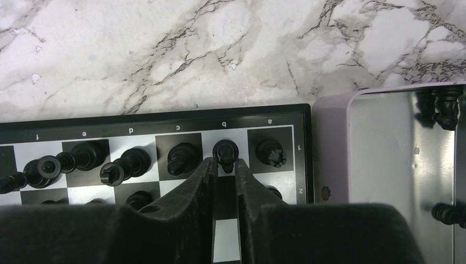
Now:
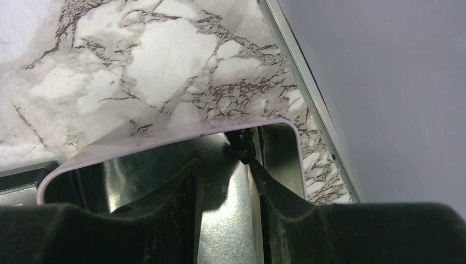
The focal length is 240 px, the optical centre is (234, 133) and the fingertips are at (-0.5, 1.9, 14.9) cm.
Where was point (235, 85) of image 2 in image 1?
[438, 64]
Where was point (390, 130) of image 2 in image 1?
out of view
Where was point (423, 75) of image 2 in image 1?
out of view
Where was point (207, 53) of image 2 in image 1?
[420, 36]
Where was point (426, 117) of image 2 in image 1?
out of view
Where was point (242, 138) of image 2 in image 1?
[448, 106]
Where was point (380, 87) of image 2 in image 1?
out of view
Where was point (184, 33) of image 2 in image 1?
[404, 19]
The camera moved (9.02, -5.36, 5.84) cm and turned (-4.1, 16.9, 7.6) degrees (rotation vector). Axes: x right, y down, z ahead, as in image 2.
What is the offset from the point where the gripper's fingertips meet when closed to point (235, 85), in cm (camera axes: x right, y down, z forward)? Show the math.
In image 1: (438, 64)
Lens distortion: small
Corrected for the turn = (438, 64) rotated by (4.1, -16.9, -7.6) degrees = (332, 40)
Disparity in x = 332 - 235 = 97 px
Pixels from centre = 332 - 234 = 98 px
Depth = (focal length · move right - pixels from centre · move ahead) / disparity = (240 · 9.02 - 98 · 5.84) / 97 = (2164.8 - 572.32) / 97 = 1592.48 / 97 = 16.4 cm
Right of the camera = (x - centre x) · depth / focal length = (235 - 234) · 16.4 / 240 = 0.1 cm
Down from the camera = (y - centre y) · depth / focal length = (85 - 133) · 16.4 / 240 = -3.3 cm
From the fingertips = (right, down, depth) - fingertips = (0.1, -3.3, 16.4) - (-0.5, 1.9, 14.9) = (0.6, -5.2, 1.5) cm
Would the fingertips close on that exact spot? no
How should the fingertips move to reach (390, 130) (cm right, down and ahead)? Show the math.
In image 1: out of view, so can't triangulate
Depth by eye ≈ 19.4 cm
Right of the camera ≈ 12.9 cm
Down from the camera ≈ -0.2 cm
From the fingertips = (right, down, depth) - fingertips = (12.9, -0.2, 19.4) - (-0.5, 1.9, 14.9) = (13.4, -2.1, 4.5) cm
Would the fingertips close on that exact spot? no
